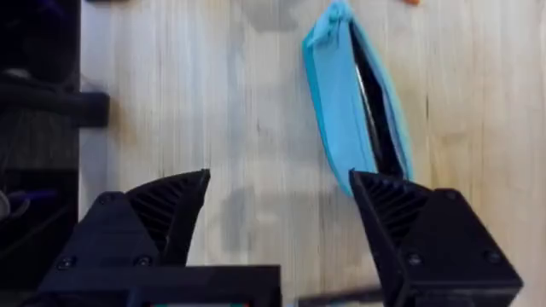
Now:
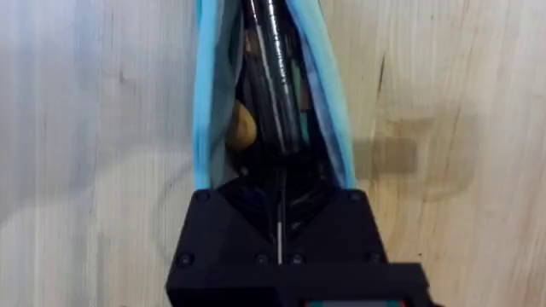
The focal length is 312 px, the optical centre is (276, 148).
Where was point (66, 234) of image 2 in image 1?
[226, 237]
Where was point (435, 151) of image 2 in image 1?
[472, 152]
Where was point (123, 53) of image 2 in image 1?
[259, 112]
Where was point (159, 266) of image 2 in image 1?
[292, 253]
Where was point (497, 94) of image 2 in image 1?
[507, 110]
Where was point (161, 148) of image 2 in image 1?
[287, 170]
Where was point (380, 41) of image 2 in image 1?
[423, 86]
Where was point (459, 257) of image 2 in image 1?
[504, 225]
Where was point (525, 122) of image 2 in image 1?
[530, 127]
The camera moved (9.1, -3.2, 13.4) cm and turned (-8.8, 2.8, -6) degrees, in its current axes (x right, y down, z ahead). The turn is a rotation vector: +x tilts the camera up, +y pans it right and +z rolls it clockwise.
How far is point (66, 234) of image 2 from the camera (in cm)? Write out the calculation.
In image 1: (226, 237)
Lens distortion: small
Without the rotation = (226, 237) rotated by (8.8, -2.8, 6) degrees = (206, 181)
Disparity in x = 206 - 66 = 140 px
Pixels from centre = 206 - 276 = -70 px
Depth = (focal length × move right - pixels from centre × move ahead) / disparity = (312 × 9.1 - (-70) × 13.4) / 140 = (2839.2 - (-938)) / 140 = 3777.2 / 140 = 27.0 cm
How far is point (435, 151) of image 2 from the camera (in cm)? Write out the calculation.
In image 1: (472, 152)
Lens distortion: small
Without the rotation = (472, 152) rotated by (8.8, -2.8, 6) degrees = (453, 124)
Disparity in y = 124 - 151 = -27 px
Pixels from centre = 124 - 148 = -24 px
Depth = (focal length × move down - pixels from centre × move ahead) / disparity = (312 × (-3.2) - (-24) × 13.4) / (-27) = (-998.4 - (-321.6)) / (-27) = -676.8 / (-27) = 25.1 cm
